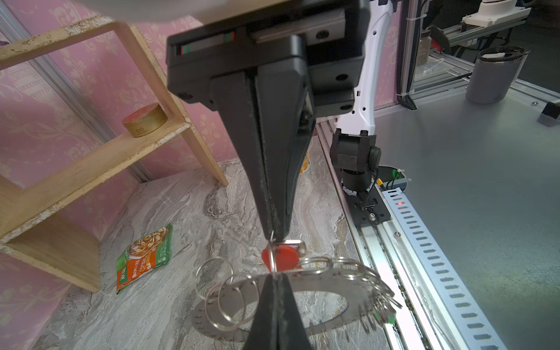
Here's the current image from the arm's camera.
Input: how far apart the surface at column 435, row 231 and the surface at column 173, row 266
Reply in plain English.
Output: Roughly 55.0 centimetres.
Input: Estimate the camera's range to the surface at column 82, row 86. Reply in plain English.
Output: Maybe 61.0 centimetres.
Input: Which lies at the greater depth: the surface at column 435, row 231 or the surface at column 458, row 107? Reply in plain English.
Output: Probably the surface at column 458, row 107.
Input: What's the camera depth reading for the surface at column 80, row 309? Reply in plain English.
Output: 45.1 centimetres, roughly.
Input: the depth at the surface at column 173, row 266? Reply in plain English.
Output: Approximately 46.1 centimetres.
